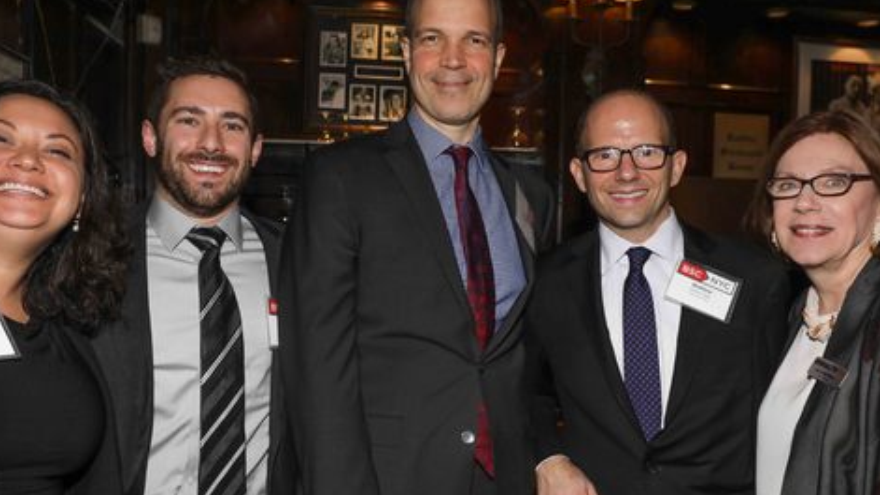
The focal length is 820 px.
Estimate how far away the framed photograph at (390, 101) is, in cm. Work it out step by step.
Endpoints: (391, 85), (391, 122)
True span ~ 34.3 cm
Span in the image = 122 - 85 = 37 px
Distance from the camera = focal length * true span / span in the image = 820 * 34.3 / 37 = 760.2 cm
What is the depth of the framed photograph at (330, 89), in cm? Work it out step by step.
Endpoints: (332, 72), (332, 110)
True span ~ 35.3 cm
Span in the image = 110 - 72 = 38 px
Distance from the camera = focal length * true span / span in the image = 820 * 35.3 / 38 = 761.7 cm
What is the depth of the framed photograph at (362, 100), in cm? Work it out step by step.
Endpoints: (362, 83), (362, 121)
True span ~ 35.7 cm
Span in the image = 121 - 83 = 38 px
Distance from the camera = focal length * true span / span in the image = 820 * 35.7 / 38 = 770.4 cm
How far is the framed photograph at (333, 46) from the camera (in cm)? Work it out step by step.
Endpoints: (333, 30), (333, 67)
True span ~ 35.0 cm
Span in the image = 67 - 30 = 37 px
Distance from the camera = focal length * true span / span in the image = 820 * 35.0 / 37 = 775.7 cm
